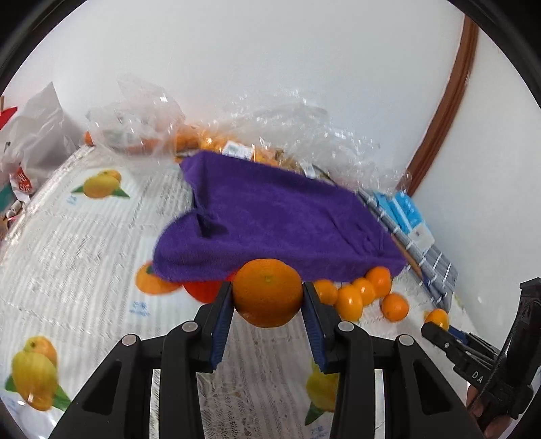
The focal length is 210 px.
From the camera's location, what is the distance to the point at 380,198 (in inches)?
18.07

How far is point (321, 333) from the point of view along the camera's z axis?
0.240 ft

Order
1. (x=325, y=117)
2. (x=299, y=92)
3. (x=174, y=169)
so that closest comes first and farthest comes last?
(x=174, y=169) < (x=299, y=92) < (x=325, y=117)

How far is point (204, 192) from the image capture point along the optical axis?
24.5cm

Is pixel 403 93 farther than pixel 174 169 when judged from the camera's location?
Yes

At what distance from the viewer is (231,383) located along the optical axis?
0.392 feet

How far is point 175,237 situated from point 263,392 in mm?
141

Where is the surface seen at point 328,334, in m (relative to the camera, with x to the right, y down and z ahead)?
(0.024, 0.039, 0.071)

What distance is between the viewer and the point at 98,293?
123mm

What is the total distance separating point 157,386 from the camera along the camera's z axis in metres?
0.09

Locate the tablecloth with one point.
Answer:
(85, 243)

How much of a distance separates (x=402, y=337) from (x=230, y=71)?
1.660ft

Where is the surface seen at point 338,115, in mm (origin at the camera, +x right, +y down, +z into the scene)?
(192, -319, 473)

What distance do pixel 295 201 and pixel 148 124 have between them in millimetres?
274

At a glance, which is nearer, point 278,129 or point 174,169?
point 174,169

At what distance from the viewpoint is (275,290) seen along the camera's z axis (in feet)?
0.33

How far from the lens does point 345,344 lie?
0.07m

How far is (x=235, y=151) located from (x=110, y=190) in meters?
0.25
